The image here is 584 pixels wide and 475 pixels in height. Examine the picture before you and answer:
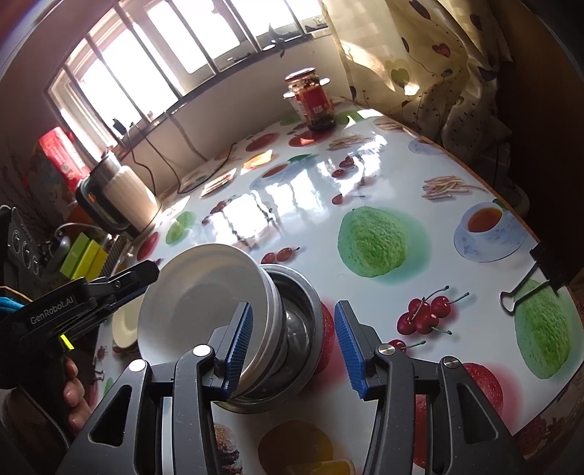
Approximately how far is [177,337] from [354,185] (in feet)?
0.855

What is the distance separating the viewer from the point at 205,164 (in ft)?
2.063

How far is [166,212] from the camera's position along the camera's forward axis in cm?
52.2

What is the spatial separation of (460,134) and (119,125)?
1.021m

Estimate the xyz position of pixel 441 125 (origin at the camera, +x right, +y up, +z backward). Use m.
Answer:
(0.357, 0.292, -0.385)

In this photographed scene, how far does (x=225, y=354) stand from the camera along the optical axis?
0.244 ft

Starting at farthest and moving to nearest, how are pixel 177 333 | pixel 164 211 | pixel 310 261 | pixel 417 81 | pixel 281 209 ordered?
pixel 164 211 > pixel 417 81 > pixel 281 209 > pixel 310 261 > pixel 177 333

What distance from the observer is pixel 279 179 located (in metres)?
0.362

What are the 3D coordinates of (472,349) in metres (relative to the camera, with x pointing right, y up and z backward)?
(0.135, -0.076, -0.114)

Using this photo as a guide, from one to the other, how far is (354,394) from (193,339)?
5.09 inches

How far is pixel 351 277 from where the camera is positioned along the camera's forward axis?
0.663 ft

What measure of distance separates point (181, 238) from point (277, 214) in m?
0.211

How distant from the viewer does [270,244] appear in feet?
0.904

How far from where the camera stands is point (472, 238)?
0.533ft

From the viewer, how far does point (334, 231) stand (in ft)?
0.801

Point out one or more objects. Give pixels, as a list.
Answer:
- steel bowl (299, 329)

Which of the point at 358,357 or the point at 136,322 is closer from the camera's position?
the point at 358,357

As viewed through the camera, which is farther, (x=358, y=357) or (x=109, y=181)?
(x=109, y=181)
